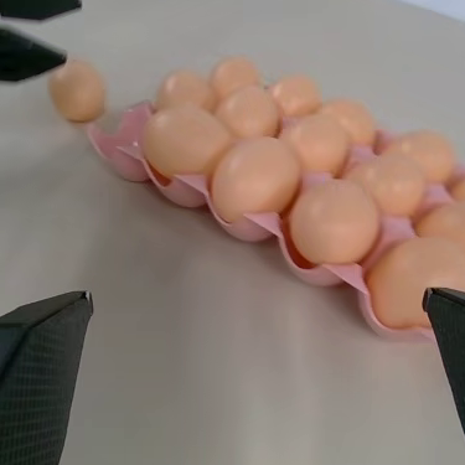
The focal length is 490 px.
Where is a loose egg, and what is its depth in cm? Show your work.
Pixel: (76, 91)
Endpoints: (56, 109), (100, 77)
Apparent size = sqrt((100 - 56)**2 + (109 - 77)**2) = 54 px
Physical size ~ 3.5 cm
Distance = focal length * physical size / apparent size = 490 * 3.5 / 54 = 31.8 cm
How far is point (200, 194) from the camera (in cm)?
26.3
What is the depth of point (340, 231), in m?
0.217
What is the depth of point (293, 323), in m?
0.239
